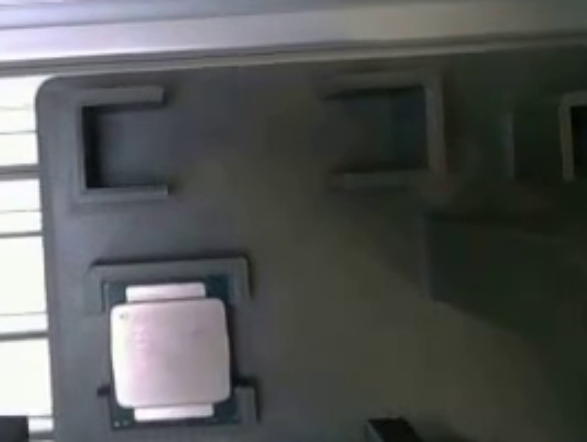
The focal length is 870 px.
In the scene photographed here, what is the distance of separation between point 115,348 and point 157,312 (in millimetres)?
19

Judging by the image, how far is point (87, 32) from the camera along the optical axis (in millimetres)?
319

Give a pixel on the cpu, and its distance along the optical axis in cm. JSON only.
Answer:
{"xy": [166, 350], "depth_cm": 30.8}

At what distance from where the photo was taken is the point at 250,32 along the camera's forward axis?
0.330 metres

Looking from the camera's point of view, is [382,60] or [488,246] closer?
[488,246]

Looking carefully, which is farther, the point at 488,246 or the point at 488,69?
the point at 488,69

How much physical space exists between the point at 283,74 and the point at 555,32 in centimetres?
10.7

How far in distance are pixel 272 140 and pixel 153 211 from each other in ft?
0.169

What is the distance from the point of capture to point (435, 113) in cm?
29.8

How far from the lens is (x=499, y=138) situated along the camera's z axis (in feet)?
1.118

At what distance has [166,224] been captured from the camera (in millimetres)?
321

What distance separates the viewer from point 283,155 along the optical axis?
32.7 centimetres

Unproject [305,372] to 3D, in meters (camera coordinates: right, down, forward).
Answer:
(0.003, 0.056, 0.334)

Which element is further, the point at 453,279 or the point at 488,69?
the point at 488,69

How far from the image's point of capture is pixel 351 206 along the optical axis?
333 mm

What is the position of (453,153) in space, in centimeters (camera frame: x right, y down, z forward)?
(5.8, -2.5, 33.8)

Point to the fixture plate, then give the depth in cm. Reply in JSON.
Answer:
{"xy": [354, 228], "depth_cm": 33.4}

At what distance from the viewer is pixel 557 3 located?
35.1 cm

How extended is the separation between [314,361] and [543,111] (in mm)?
120
